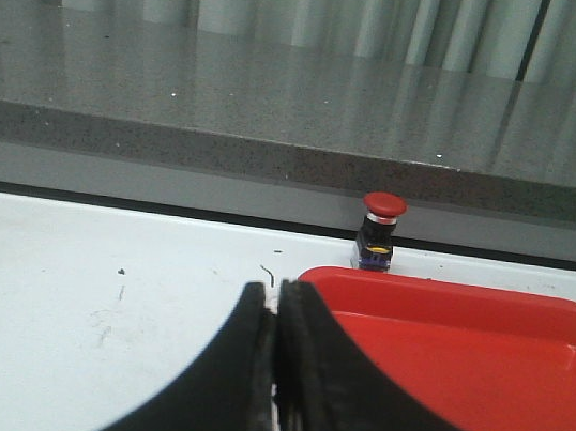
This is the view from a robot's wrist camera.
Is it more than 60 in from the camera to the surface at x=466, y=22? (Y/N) N
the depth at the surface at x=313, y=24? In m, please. Around 1.100 m
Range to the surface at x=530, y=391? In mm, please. Around 382 mm
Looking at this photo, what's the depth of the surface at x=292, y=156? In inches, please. Around 20.3 in
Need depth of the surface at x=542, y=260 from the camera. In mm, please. Around 576 mm
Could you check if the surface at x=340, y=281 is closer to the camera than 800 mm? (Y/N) Y
